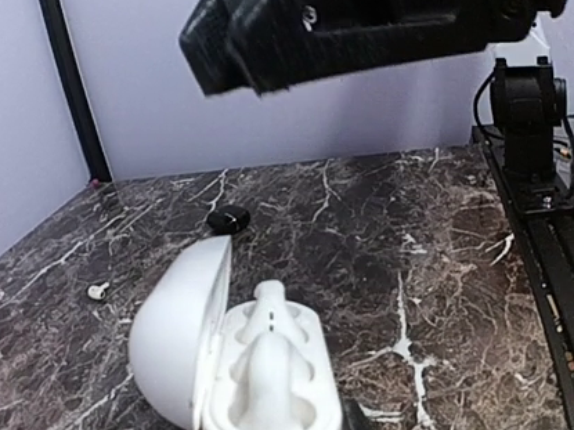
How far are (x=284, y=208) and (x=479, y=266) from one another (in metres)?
0.274

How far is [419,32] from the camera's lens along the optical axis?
0.372 ft

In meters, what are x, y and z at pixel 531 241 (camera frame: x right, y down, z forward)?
(0.243, 0.030, 0.430)

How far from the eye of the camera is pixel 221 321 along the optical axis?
9.5 centimetres

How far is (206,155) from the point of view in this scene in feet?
2.857

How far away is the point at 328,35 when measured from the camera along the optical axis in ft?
0.327

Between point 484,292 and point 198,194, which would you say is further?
point 198,194

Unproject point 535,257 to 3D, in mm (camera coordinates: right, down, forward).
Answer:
(236, 44, 408)

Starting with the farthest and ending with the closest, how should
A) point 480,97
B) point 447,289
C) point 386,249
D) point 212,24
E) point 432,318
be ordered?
point 480,97 > point 386,249 > point 447,289 > point 432,318 > point 212,24

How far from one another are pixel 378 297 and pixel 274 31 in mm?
347

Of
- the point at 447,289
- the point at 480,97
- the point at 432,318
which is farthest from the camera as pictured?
the point at 480,97

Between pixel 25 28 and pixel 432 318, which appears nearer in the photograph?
pixel 432 318

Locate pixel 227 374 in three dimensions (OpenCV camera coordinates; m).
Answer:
(-0.010, 0.028, 0.080)

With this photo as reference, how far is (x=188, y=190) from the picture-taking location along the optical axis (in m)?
0.731

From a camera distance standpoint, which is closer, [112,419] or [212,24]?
[212,24]

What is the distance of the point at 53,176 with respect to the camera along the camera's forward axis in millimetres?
811

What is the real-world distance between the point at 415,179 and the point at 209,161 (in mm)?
417

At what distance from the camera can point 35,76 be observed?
0.765m

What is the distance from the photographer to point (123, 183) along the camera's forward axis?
2.740ft

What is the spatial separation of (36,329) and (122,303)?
0.336 feet

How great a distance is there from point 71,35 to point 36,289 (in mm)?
544

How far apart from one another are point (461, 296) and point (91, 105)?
0.791 metres

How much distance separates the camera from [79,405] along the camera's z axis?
345mm
